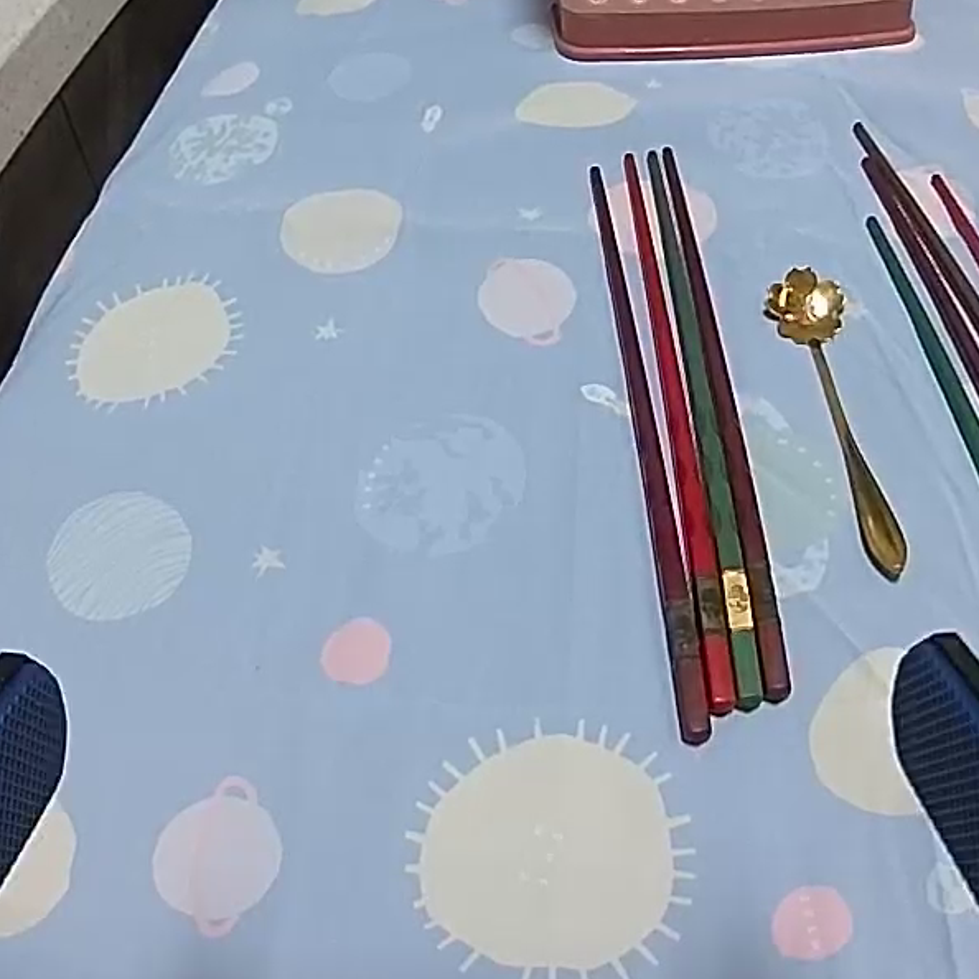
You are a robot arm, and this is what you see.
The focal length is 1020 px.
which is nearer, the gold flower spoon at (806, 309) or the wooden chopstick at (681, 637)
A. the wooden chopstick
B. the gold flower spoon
A
